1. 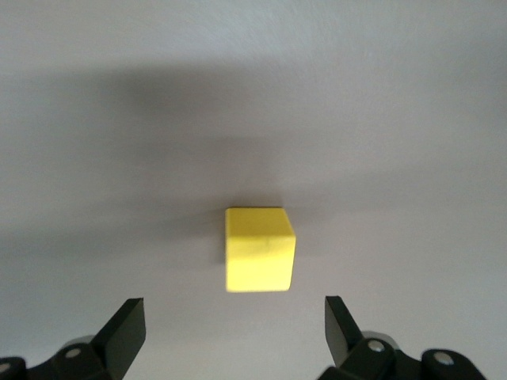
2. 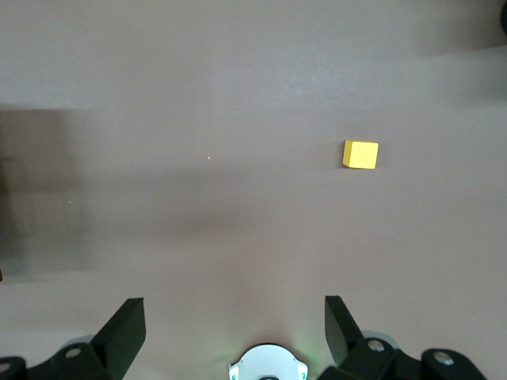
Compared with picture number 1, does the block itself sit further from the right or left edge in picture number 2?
Left
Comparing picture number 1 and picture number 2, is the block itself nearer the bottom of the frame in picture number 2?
No
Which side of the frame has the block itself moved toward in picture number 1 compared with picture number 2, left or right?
Left
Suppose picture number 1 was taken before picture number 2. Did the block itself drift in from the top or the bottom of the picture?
The bottom
